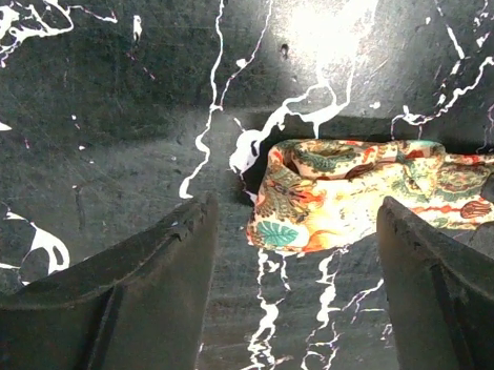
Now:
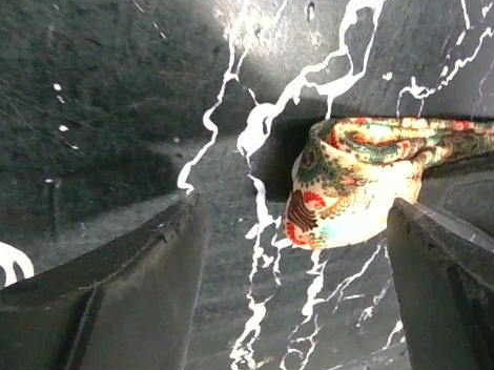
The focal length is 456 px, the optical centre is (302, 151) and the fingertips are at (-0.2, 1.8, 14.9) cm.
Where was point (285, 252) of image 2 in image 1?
[290, 260]
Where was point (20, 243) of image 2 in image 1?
[57, 232]
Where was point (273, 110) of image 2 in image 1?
[260, 135]
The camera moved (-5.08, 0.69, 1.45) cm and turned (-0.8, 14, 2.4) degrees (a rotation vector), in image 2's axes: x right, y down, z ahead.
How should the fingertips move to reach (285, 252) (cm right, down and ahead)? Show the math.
Same point in image 1: (290, 260)
Lens distortion: small
With the camera's turn undone = (290, 260) rotated by (0.8, -14, -2.4) degrees = (180, 260)
Disparity in x = 180 - 285 = -105 px
Pixels from centre = 180 - 302 = -122 px
Depth = (focal length * move right - pixels from centre * move ahead) / disparity = (456 * (-5.08) - (-122) * 1.45) / (-105) = (-2316.48 - (-176.9)) / (-105) = -2139.58 / (-105) = 20.4 cm
Right of the camera = (x - centre x) * depth / focal length = (285 - 302) * 20.4 / 456 = -0.8 cm
Down from the camera = (y - centre y) * depth / focal length = (252 - 151) * 20.4 / 456 = 4.5 cm
From the fingertips = (right, down, depth) - fingertips = (-0.8, 4.5, 20.4) - (-0.2, 1.8, 14.9) = (-0.6, 2.7, 5.5) cm
Is that point where the fingertips would close? no
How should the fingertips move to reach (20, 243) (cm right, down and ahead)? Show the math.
Same point in image 1: (57, 232)
Lens distortion: small
With the camera's turn undone = (57, 232) rotated by (0.8, -14, -2.4) degrees = (-107, 255)
Disparity in x = -107 - 20 = -127 px
Pixels from centre = -107 - 302 = -409 px
Depth = (focal length * move right - pixels from centre * move ahead) / disparity = (456 * (-5.08) - (-409) * 1.45) / (-127) = (-2316.48 - (-593.05)) / (-127) = -1723.43 / (-127) = 13.6 cm
Right of the camera = (x - centre x) * depth / focal length = (20 - 302) * 13.6 / 456 = -8.4 cm
Down from the camera = (y - centre y) * depth / focal length = (243 - 151) * 13.6 / 456 = 2.7 cm
From the fingertips = (right, down, depth) - fingertips = (-8.4, 2.7, 13.6) - (-0.2, 1.8, 14.9) = (-8.2, 0.9, -1.3) cm
Is that point where the fingertips would close? no
